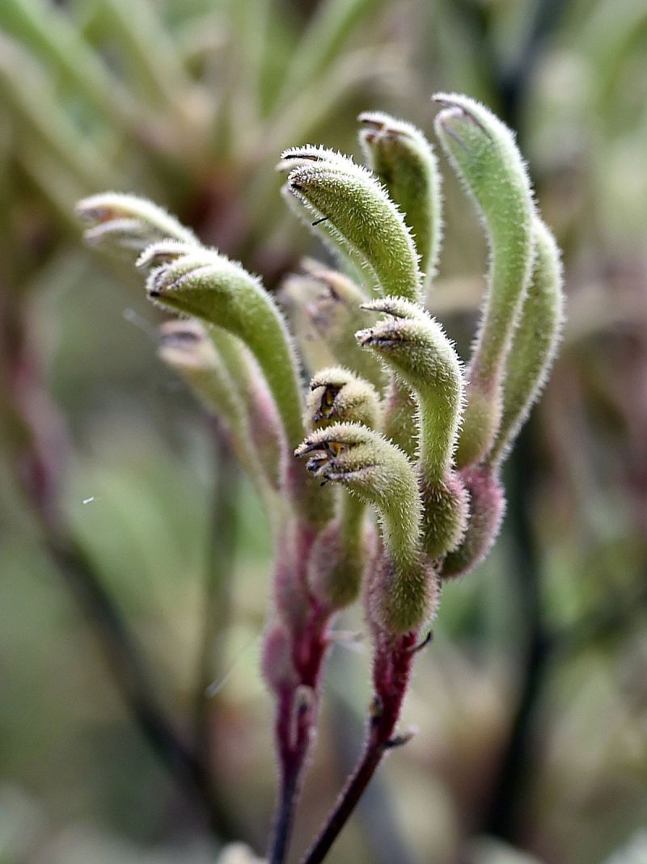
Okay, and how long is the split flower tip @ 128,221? 0.6 inches
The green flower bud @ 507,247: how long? 1.5 inches
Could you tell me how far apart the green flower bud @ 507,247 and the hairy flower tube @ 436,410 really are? 1.1 inches
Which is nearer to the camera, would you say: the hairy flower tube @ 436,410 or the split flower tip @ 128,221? the hairy flower tube
